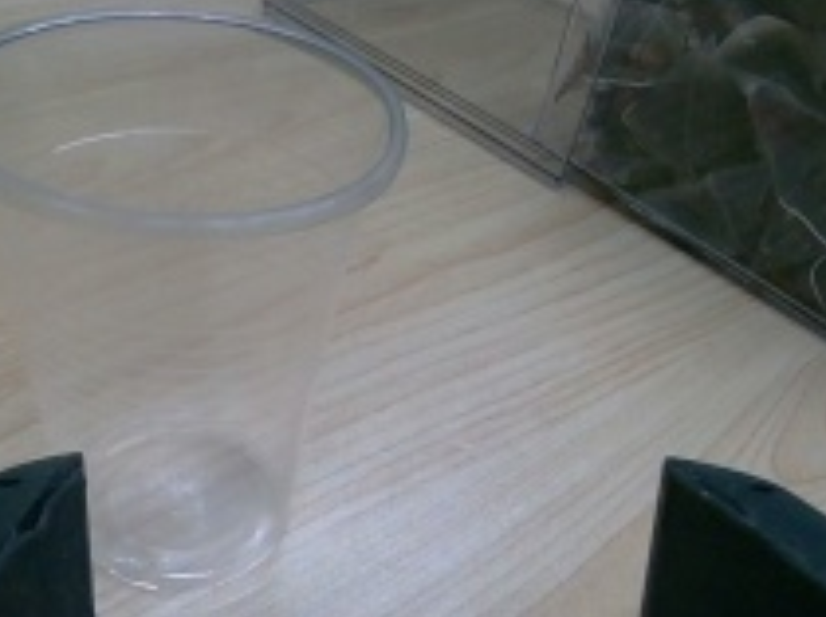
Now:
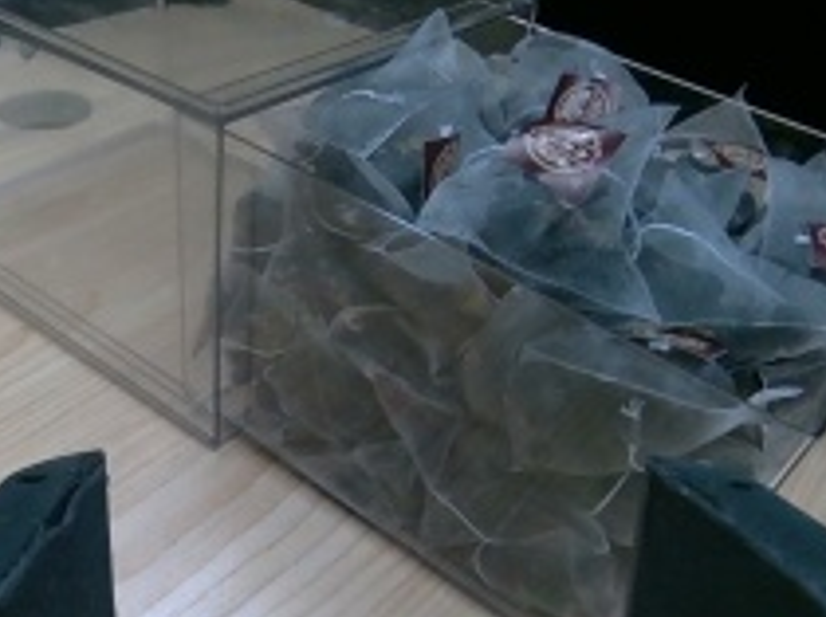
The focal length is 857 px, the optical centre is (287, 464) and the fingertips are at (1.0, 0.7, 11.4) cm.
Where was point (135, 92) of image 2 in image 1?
out of view
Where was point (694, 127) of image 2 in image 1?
out of view
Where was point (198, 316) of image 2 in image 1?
[572, 60]
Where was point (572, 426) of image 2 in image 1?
out of view
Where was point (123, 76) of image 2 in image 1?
out of view
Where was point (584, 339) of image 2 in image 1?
out of view
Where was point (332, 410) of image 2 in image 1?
[694, 137]
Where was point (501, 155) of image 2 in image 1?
out of view
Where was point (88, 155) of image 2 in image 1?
out of view
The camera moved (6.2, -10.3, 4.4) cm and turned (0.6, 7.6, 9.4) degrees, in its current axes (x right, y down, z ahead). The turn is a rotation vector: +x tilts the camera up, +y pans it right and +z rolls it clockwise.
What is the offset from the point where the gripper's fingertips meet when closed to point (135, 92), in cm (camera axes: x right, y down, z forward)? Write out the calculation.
Same point in image 1: out of view, so can't triangulate
Estimated depth ≈ 21.3 cm
Right of the camera = (x - centre x) × depth / focal length = (135 - 287) × 21.3 / 857 = -3.8 cm
Down from the camera = (y - centre y) × depth / focal length = (92 - 464) × 21.3 / 857 = -9.2 cm
From the fingertips = (right, down, depth) - fingertips = (-3.8, -9.2, 21.3) - (1.0, 0.7, 11.4) = (-4.8, -9.9, 9.9) cm
Would the fingertips close on that exact spot? no
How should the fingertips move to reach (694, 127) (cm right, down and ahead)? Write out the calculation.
Same point in image 1: out of view, so can't triangulate
Estimated depth ≈ 26.0 cm
Right of the camera ≈ 12.5 cm
Down from the camera ≈ -10.3 cm
From the fingertips = (right, down, depth) - fingertips = (12.5, -10.3, 26.0) - (1.0, 0.7, 11.4) = (11.5, -11.0, 14.6) cm
Would the fingertips close on that exact spot? no
